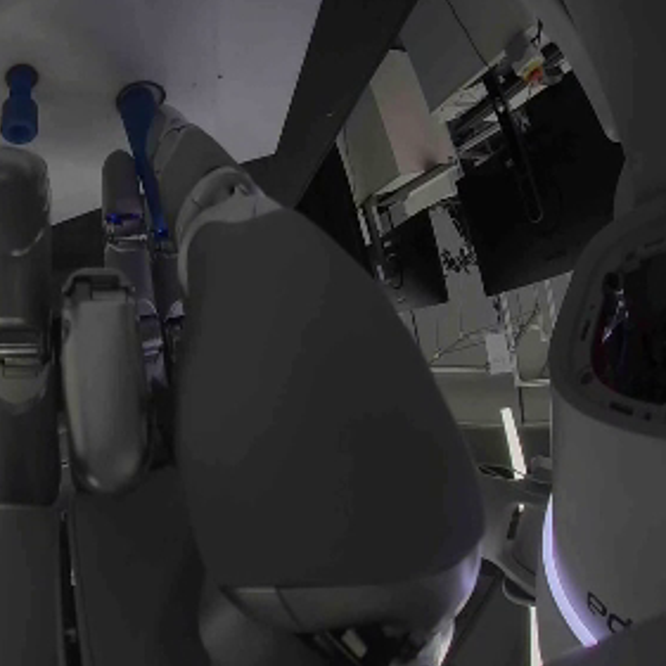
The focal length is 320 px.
What is the distance between pixel (242, 41) and pixel (79, 126), measured point to point? In millimeters, please. Number only.
80
For this image, determine the depth of pixel (373, 174). In millimeters, please. Number only.
1464
Pixel (81, 226) — depth? In millimeters, please. Number only.
187
Depth reading at pixel (79, 126)? In millimeters, please. Number only.
94
In this picture, how far from the camera is pixel (31, 55)? In millimeters, please. Number only.
52
